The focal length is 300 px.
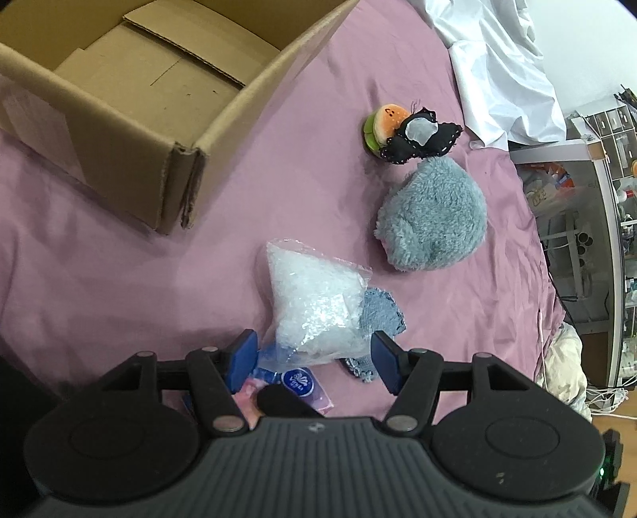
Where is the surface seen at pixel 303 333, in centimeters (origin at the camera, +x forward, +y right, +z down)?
(14.1, -0.6, 3.2)

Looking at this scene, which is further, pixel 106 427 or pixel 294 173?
pixel 294 173

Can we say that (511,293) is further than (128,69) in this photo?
Yes

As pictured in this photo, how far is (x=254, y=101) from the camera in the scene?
90 millimetres

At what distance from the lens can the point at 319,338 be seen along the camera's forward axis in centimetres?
14.2

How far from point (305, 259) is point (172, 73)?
0.153 meters

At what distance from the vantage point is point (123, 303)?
0.125 metres

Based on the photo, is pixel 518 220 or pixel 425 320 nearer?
pixel 425 320

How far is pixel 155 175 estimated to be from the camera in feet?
0.248

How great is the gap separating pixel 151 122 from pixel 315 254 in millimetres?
132

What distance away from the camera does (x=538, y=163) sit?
583 millimetres

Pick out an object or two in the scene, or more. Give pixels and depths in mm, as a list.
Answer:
- small burger plush (378, 119): 217 mm
- crumpled white sheet (498, 60): 430 mm
- grey fluffy plush (433, 223): 183 mm
- open cardboard box (119, 132): 60 mm

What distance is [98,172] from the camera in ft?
0.282

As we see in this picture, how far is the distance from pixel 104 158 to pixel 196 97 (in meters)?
0.109

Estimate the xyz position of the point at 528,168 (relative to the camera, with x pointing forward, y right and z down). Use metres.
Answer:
(0.699, 0.654, -0.301)

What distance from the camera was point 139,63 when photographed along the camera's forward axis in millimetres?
136

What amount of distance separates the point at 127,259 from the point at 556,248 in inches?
45.23

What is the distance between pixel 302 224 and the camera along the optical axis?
0.187m
